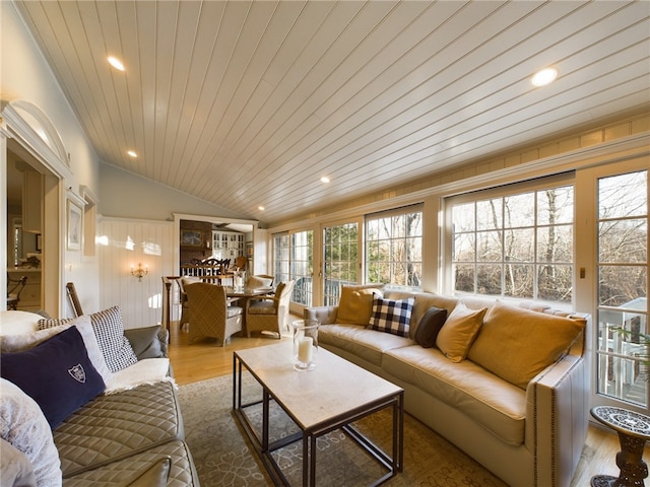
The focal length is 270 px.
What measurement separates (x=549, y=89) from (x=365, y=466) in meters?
2.45

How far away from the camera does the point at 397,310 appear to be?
2670 millimetres

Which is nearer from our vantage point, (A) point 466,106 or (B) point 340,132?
(A) point 466,106

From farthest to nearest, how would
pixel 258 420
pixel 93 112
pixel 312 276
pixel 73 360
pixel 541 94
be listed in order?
pixel 312 276 → pixel 93 112 → pixel 258 420 → pixel 541 94 → pixel 73 360

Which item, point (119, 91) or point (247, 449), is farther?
point (119, 91)

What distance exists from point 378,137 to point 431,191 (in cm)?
100

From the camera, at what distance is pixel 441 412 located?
68.7 inches

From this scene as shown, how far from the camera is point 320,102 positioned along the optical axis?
1.96 meters

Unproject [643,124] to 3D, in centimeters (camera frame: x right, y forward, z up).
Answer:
(200, 167, 75)

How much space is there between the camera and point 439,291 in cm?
289

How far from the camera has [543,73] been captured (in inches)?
57.6

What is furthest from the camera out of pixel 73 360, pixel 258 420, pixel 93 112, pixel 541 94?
pixel 93 112

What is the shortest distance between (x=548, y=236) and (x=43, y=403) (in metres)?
3.31

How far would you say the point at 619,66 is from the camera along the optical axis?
1.37 metres

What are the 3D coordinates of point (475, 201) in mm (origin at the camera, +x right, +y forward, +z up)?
(1518, 2680, 424)

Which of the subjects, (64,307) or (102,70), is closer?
(102,70)

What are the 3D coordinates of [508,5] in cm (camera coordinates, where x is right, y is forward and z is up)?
(79, 114, 102)

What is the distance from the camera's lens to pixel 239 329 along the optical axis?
3.94 m

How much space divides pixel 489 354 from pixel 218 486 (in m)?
1.78

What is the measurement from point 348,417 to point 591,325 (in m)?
1.85

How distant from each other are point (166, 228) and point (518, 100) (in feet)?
18.9

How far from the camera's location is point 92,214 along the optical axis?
13.6 ft

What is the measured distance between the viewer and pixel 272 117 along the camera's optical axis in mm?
2246
